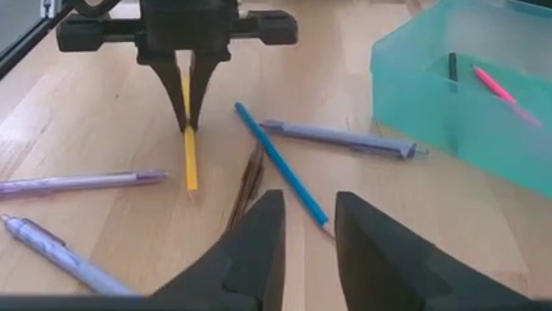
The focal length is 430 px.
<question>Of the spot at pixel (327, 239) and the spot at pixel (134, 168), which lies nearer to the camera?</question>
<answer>spot at pixel (327, 239)</answer>
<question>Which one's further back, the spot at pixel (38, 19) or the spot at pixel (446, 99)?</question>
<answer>spot at pixel (38, 19)</answer>
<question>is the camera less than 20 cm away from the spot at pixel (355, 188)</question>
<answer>nope</answer>
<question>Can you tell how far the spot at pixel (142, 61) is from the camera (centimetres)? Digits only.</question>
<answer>34.1</answer>
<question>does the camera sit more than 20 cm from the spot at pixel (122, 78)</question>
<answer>yep</answer>
